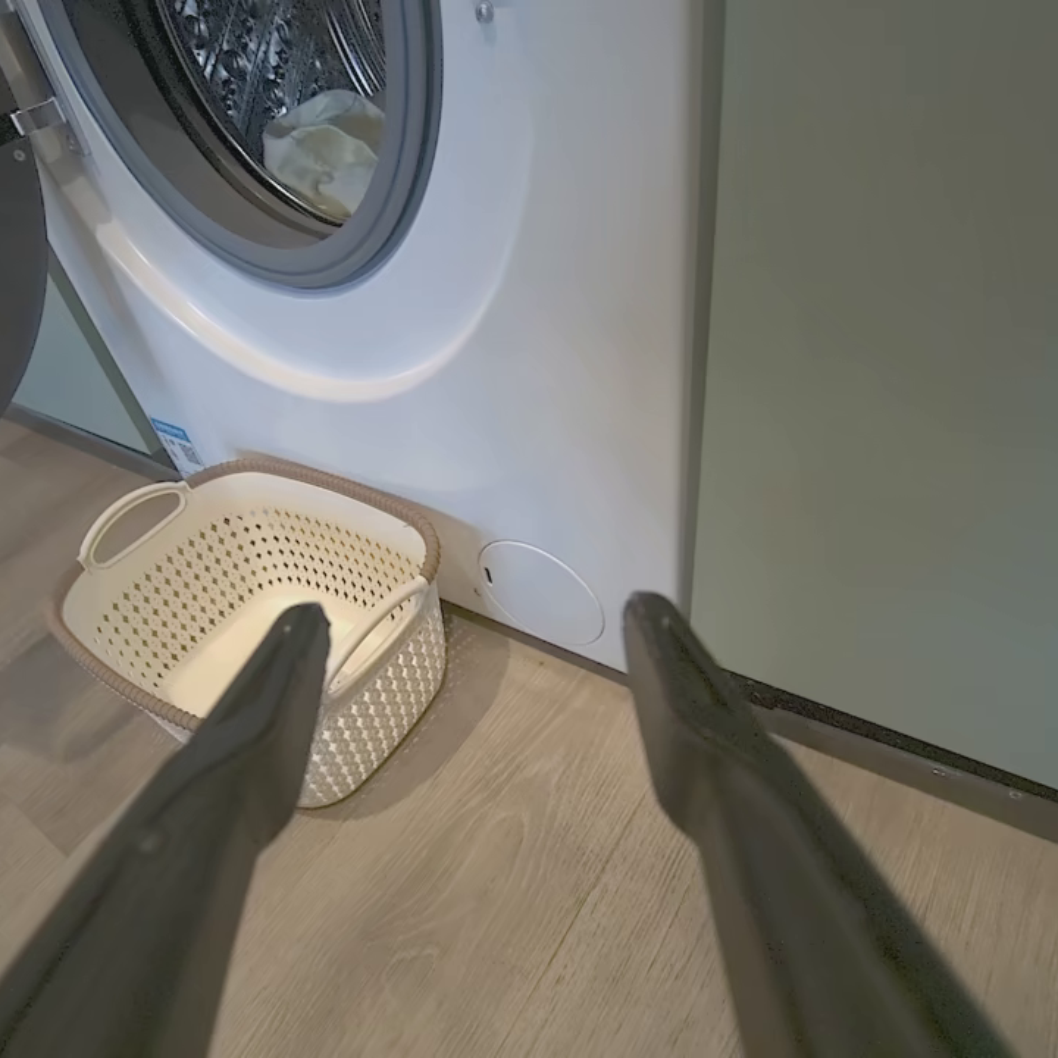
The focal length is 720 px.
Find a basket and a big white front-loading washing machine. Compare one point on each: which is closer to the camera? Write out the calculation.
Basket: at (281, 538), depth ≈ 67.5 cm
Big white front-loading washing machine: at (431, 347), depth ≈ 44.6 cm
Depths: 44.6 < 67.5
Answer: big white front-loading washing machine
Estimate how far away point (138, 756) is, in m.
0.600
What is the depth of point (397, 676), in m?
0.492
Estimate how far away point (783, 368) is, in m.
0.310
